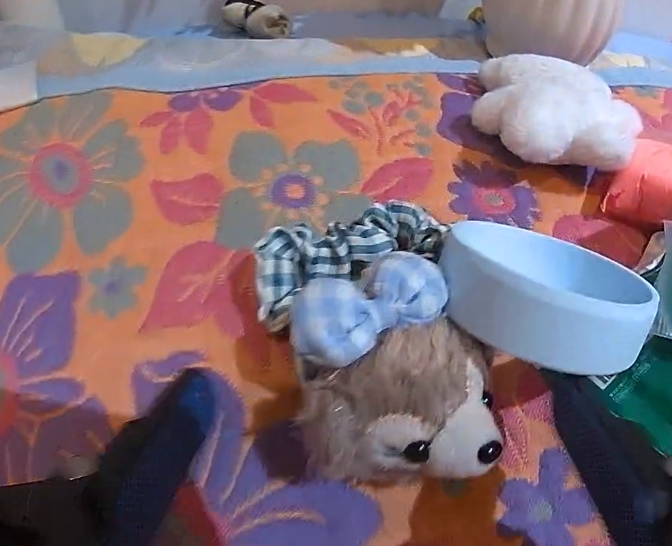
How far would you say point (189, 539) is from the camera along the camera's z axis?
109 millimetres

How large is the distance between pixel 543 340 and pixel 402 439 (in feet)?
0.131

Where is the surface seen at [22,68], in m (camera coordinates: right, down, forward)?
(-0.193, -0.117, 0.207)

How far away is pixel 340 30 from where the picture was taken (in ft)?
0.945

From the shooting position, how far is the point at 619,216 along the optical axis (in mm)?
173

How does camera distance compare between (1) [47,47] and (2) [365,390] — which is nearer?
(2) [365,390]

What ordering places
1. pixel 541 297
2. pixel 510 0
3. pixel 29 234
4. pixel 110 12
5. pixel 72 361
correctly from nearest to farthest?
1. pixel 541 297
2. pixel 72 361
3. pixel 29 234
4. pixel 510 0
5. pixel 110 12

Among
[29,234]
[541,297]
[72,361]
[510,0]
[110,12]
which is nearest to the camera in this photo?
[541,297]

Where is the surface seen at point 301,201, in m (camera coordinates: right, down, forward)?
(-0.014, -0.028, 0.181)

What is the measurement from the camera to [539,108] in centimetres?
16.6

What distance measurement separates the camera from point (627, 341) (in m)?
0.096

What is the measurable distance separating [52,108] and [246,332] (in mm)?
175

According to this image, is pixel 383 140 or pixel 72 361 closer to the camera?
pixel 72 361

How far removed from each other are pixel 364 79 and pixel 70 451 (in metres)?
0.220

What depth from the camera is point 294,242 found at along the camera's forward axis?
14.2cm

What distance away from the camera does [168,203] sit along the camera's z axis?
18.0 centimetres

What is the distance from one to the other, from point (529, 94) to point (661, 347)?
0.380ft

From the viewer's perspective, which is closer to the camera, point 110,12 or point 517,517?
point 517,517

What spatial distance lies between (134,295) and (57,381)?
0.141 feet

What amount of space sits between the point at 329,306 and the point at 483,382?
0.145 feet

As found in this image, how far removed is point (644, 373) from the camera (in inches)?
4.65

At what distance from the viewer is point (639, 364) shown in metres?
0.120

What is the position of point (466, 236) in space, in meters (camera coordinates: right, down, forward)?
(0.035, -0.010, 0.121)
